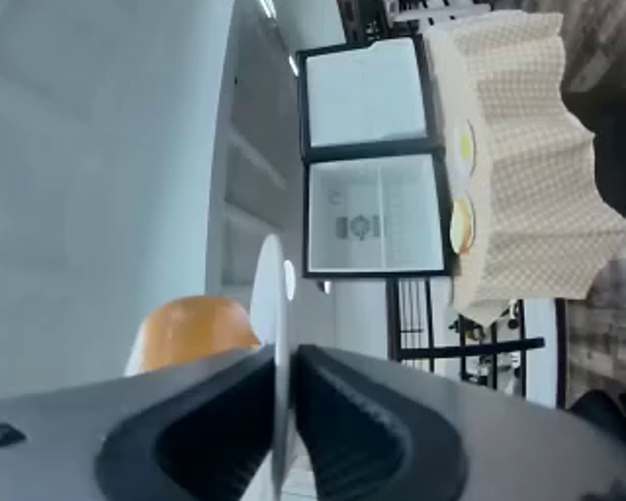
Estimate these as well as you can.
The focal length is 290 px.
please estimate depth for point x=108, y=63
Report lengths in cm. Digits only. 241.3
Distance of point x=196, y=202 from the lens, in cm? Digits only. 200.8
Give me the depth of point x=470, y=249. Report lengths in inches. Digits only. 29.6
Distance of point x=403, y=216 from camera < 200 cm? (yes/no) Yes
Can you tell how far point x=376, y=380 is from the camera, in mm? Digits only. 85
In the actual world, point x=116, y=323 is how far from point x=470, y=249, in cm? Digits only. 246.2
